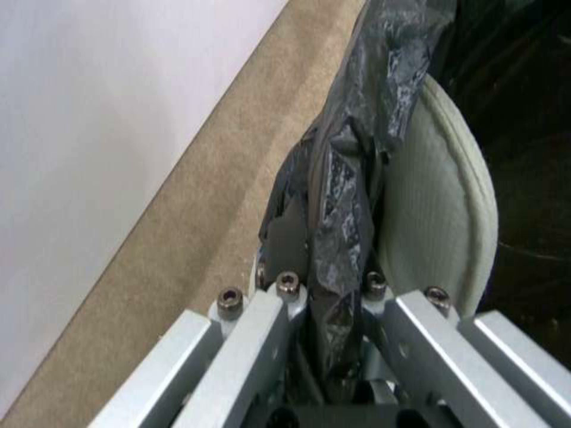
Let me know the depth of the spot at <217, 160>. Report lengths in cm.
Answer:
Estimated at 61 centimetres.
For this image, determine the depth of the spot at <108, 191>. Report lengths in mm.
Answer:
I'd estimate 401 millimetres.
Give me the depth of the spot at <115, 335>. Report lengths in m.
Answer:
It's about 0.46 metres away.
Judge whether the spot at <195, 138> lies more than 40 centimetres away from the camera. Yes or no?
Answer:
Yes
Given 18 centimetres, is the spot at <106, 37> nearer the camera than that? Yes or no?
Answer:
No
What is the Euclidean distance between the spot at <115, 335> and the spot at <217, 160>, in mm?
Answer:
They're about 306 millimetres apart.
